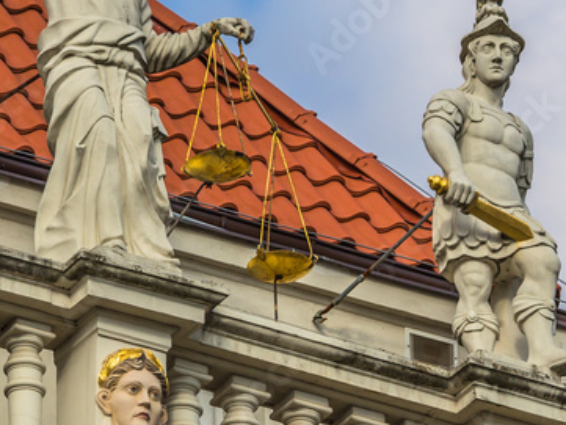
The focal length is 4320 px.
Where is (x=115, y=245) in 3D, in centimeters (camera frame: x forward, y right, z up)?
(2811, -109, -21)

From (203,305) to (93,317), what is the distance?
0.74m

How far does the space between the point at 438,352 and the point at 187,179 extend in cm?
251

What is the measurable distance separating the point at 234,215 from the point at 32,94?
2.01m

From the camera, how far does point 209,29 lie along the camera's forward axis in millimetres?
29100

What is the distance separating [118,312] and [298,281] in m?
6.02

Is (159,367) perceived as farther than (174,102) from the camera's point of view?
No

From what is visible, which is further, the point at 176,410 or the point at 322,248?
the point at 322,248

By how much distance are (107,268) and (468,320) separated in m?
2.96

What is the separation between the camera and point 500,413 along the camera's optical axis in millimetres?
28929

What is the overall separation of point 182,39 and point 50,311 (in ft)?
8.19

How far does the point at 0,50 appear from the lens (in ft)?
115

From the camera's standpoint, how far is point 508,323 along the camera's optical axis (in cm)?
2971

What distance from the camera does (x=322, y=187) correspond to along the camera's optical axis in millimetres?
35532

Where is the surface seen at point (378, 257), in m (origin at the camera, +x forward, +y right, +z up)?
(32.84, 0.73, -0.35)

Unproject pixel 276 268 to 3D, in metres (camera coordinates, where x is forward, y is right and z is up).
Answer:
(29.00, -0.04, -0.38)

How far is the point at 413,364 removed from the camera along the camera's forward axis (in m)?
28.8

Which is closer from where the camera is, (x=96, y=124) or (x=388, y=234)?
(x=96, y=124)

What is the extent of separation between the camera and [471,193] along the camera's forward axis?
2947 centimetres

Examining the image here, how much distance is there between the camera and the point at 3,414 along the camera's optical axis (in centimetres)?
3095

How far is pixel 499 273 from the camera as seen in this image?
29.8 m
